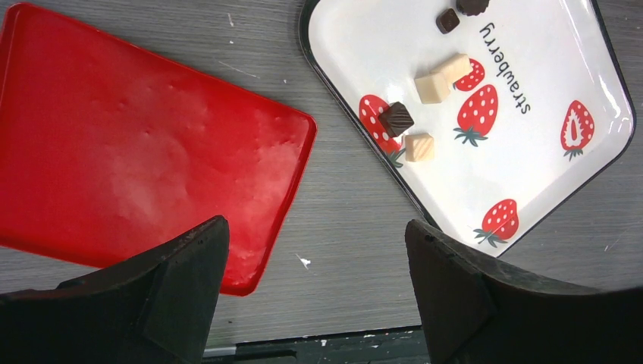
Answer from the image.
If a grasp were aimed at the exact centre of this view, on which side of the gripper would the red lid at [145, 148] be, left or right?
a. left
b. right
a

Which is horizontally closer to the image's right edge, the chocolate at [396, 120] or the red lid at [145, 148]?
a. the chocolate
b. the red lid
a

